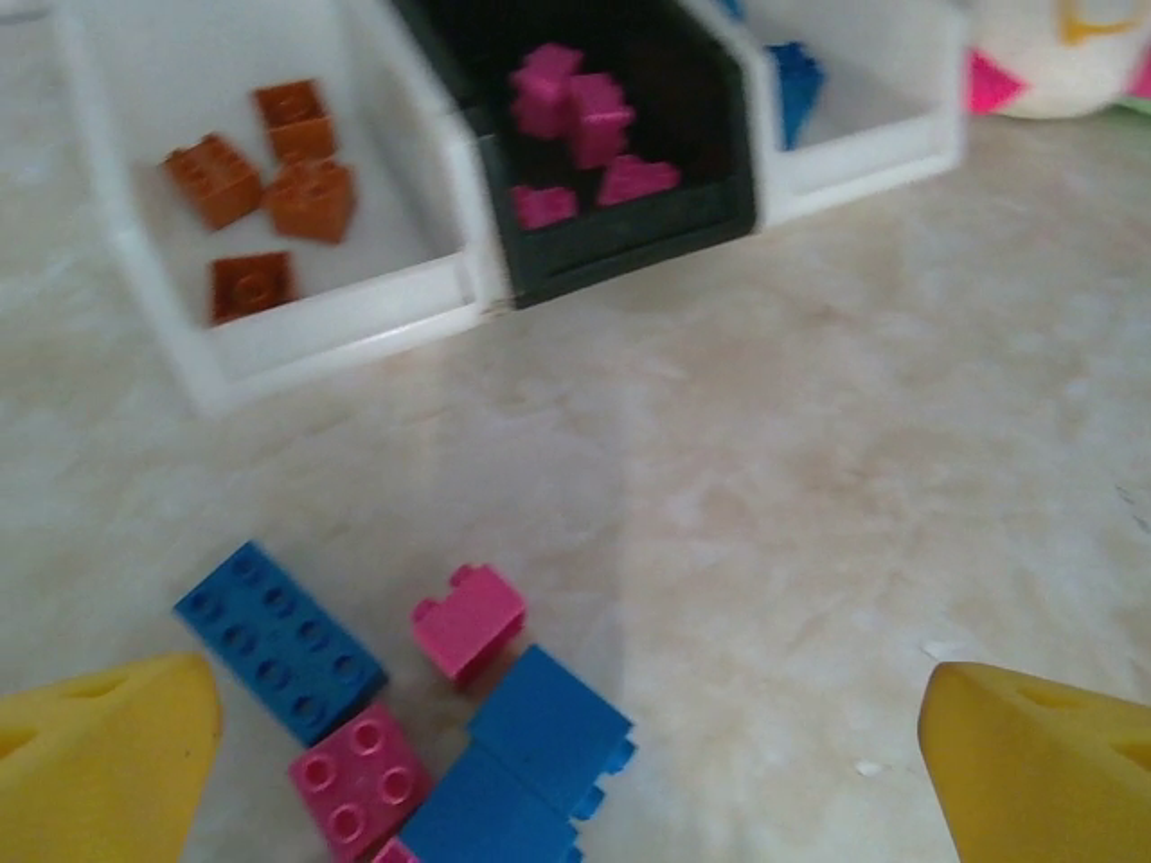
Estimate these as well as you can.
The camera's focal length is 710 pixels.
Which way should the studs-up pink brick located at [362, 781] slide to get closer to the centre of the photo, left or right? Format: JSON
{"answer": "right"}
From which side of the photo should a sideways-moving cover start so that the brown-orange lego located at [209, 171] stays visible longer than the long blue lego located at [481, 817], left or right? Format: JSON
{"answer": "right"}
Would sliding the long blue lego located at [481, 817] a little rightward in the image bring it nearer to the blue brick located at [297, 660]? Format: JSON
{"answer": "no"}
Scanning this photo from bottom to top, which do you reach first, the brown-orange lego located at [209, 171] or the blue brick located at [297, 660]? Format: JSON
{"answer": "the blue brick"}
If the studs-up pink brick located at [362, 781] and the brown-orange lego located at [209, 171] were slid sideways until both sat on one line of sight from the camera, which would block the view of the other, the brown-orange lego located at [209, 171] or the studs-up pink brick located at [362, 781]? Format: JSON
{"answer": "the studs-up pink brick"}
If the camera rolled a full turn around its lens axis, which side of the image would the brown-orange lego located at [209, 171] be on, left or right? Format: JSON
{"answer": "left"}
